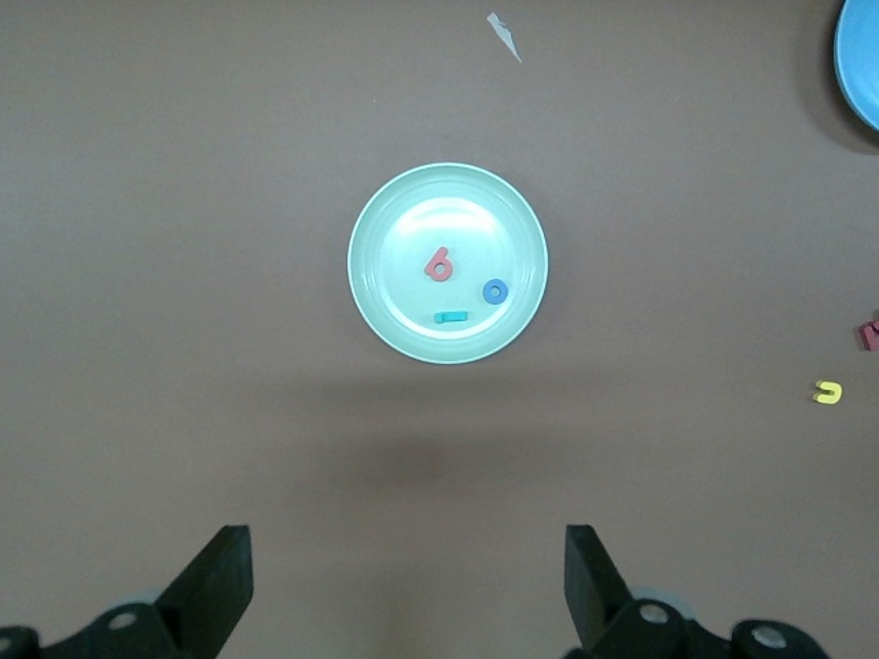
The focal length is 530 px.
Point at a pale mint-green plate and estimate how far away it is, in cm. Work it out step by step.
Position in the image: (447, 250)
Endpoints: (348, 263), (547, 263)
Size in pixels = 547 - 348 = 199 px
Real size ≈ 19.7 cm
Depth = focal length · real size / size in pixels = 530 · 19.7 / 199 = 52.5 cm
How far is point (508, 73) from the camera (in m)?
0.525
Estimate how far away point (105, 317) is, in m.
0.559
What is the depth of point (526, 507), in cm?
58.6
